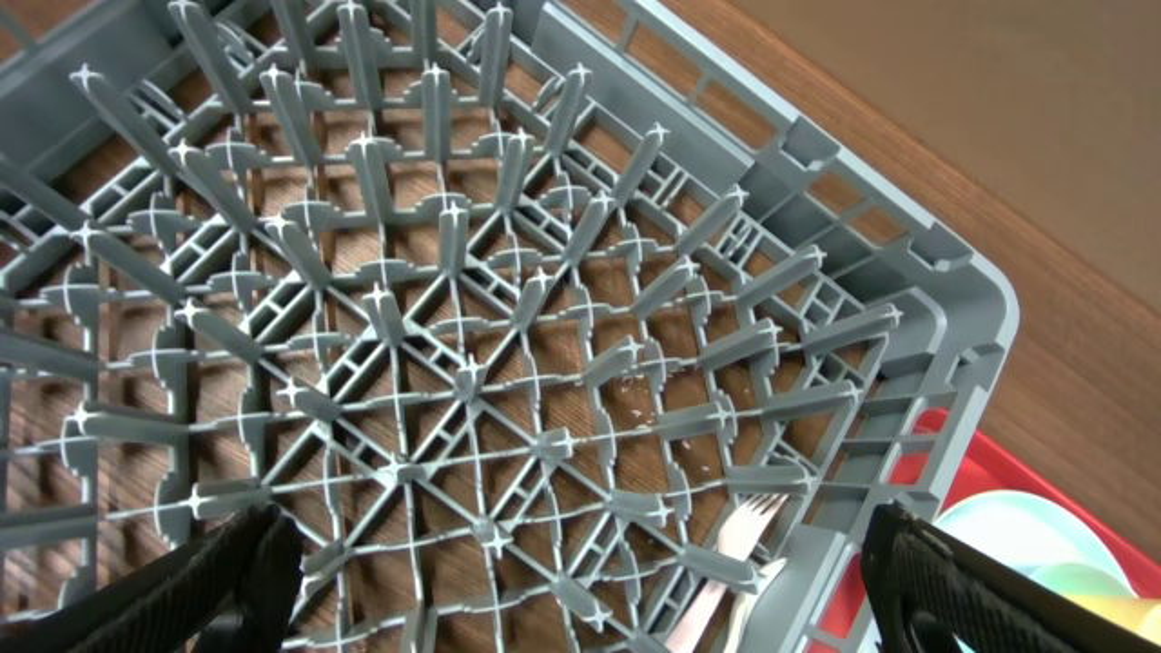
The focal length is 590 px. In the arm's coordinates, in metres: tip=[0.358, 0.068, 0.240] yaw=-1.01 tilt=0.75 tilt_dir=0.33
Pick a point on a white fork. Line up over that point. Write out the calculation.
White fork: pixel (742, 532)
Going straight down, the gripper lands at: (486, 505)
Error right in the picture ≈ 0.141 m
Error up in the picture ≈ -0.014 m
Picture right, in the arm's axes = (cos(yaw), sin(yaw)) = (cos(-1.01), sin(-1.01)) = (0.532, -0.847)
Picture up, in the arm's axes = (-sin(yaw), cos(yaw)) = (0.847, 0.532)
Move = error right × picture right + error up × picture up = 0.141 × (0.532, -0.847) + (-0.014) × (0.847, 0.532) = (0.063, -0.127) m
New position = tip + move = (0.358, 0.068) + (0.063, -0.127) = (0.421, -0.059) m
Length of the move = √(0.063² + (-0.127)²) = 0.142 m
Lined up before the move (within 0.02 m)? 0.142 ≥ 0.02, so no
